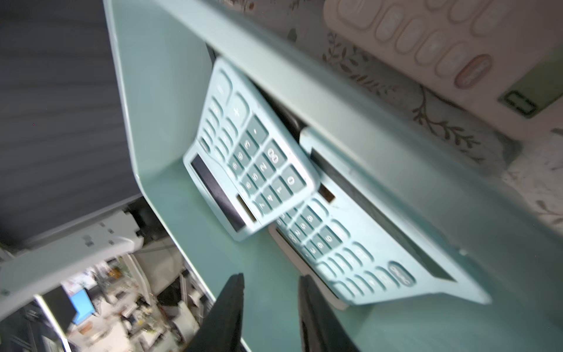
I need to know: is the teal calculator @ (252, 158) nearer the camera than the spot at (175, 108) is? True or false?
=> True.
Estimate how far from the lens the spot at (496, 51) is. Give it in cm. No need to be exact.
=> 11
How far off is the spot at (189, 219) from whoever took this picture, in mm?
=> 237
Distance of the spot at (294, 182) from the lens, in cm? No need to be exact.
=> 14
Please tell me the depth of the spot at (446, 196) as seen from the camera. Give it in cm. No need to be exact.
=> 5
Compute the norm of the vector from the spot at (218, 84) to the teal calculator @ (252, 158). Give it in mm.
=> 60
